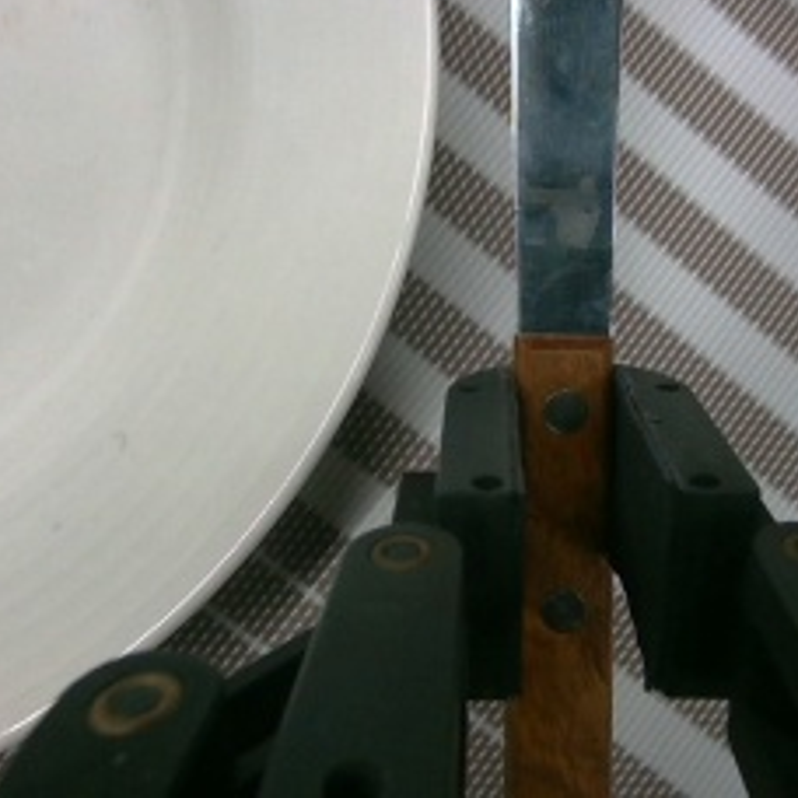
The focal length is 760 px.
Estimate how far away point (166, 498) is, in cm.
11.4
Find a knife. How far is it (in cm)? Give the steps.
Pixel: (554, 376)
Edges: (517, 376), (612, 376)
Span in the image = 612 - 517 = 95 px
Physical span ≈ 1.1 cm
Depth = focal length × physical span / span in the image = 760 × 1.1 / 95 = 8.8 cm
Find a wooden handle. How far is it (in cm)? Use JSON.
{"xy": [558, 719], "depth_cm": 9.3}
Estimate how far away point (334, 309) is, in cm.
11.3
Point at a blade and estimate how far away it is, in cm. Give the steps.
Pixel: (565, 187)
Edges: (519, 147), (614, 147)
Span in the image = 614 - 519 = 95 px
Physical span ≈ 1.1 cm
Depth = focal length × physical span / span in the image = 760 × 1.1 / 95 = 8.8 cm
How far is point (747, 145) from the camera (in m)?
0.152
